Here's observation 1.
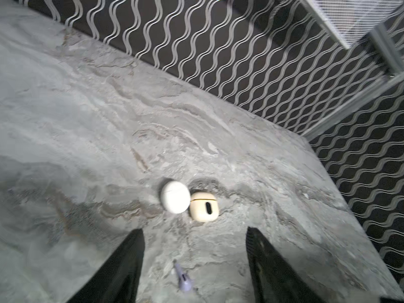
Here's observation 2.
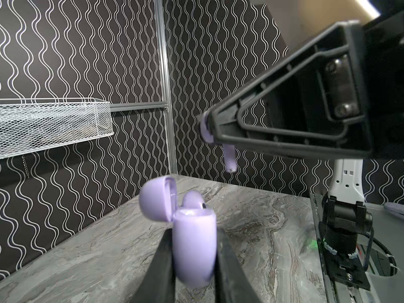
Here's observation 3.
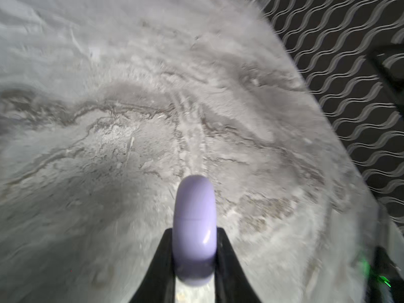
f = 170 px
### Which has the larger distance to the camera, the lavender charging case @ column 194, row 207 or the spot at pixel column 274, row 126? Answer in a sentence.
Between the lavender charging case @ column 194, row 207 and the spot at pixel column 274, row 126, the more distant from the lens is the spot at pixel column 274, row 126.

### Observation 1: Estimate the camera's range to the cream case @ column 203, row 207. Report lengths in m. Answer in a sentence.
The cream case @ column 203, row 207 has a depth from the camera of 0.285 metres.

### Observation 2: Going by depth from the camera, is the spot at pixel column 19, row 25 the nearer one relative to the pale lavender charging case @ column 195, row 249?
Nope.

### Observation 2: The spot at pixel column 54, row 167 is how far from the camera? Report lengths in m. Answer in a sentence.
The spot at pixel column 54, row 167 appears at a camera distance of 0.551 metres.

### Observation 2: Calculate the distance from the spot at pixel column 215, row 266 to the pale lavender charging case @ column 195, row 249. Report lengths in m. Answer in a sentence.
distance from the spot at pixel column 215, row 266 to the pale lavender charging case @ column 195, row 249 is roughly 0.014 metres

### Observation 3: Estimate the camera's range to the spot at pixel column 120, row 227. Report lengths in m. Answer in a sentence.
The camera is separated from the spot at pixel column 120, row 227 by 0.140 metres.

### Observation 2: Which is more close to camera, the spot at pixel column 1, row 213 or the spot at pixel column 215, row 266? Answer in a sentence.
Of the spot at pixel column 1, row 213 and the spot at pixel column 215, row 266, the shallower in depth is the spot at pixel column 215, row 266.

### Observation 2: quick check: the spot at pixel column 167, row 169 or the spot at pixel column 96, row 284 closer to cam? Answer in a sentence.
Out of the spot at pixel column 167, row 169 and the spot at pixel column 96, row 284, closest to the camera is the spot at pixel column 96, row 284.

